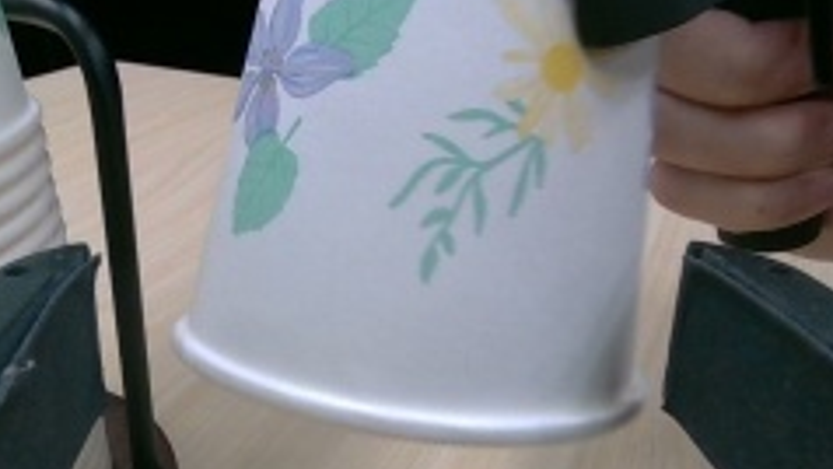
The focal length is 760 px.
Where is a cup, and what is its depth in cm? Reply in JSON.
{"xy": [414, 309], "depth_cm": 9.3}
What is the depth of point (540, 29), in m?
0.090
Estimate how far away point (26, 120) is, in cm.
14.3
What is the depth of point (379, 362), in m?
0.094
